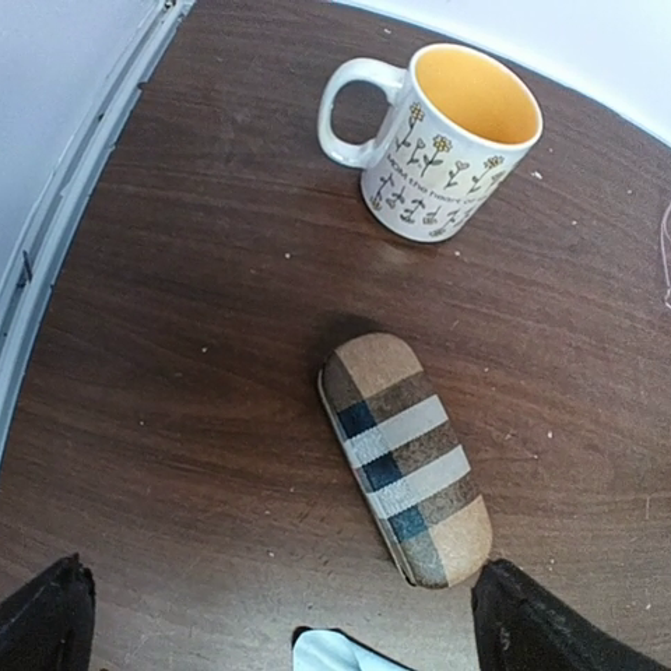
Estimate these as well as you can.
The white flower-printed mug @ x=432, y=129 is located 234 millimetres from the end effector's fingertips.
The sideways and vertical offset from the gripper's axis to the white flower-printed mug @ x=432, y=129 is 80 millimetres right and 102 millimetres up.
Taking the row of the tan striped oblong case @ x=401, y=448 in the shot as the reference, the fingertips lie below it.
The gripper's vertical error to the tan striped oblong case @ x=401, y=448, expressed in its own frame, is 67 millimetres down.
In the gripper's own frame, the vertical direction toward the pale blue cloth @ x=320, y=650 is down.
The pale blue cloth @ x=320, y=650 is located 200 millimetres from the end effector's fingertips.
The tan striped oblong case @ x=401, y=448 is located 173 millimetres from the end effector's fingertips.
